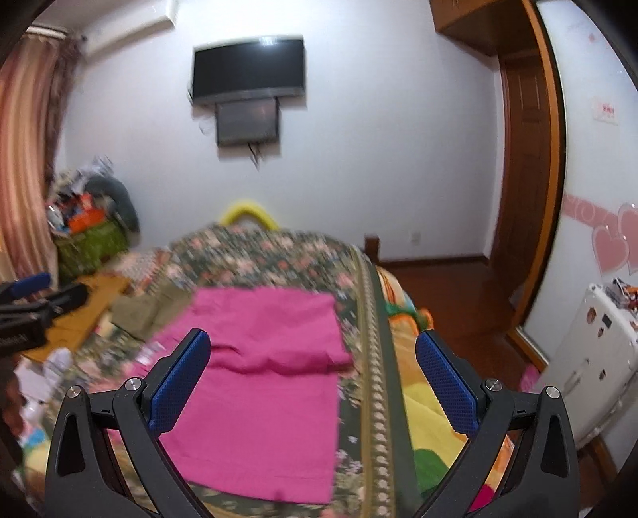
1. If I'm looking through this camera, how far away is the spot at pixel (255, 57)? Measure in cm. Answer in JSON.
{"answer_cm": 110.8}
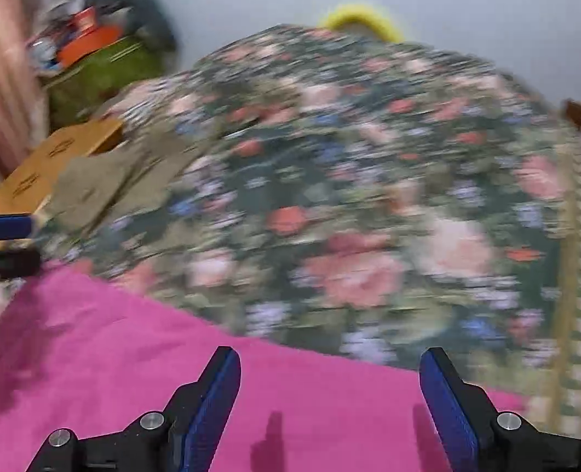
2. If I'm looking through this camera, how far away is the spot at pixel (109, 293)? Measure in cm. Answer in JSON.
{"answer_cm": 22.1}
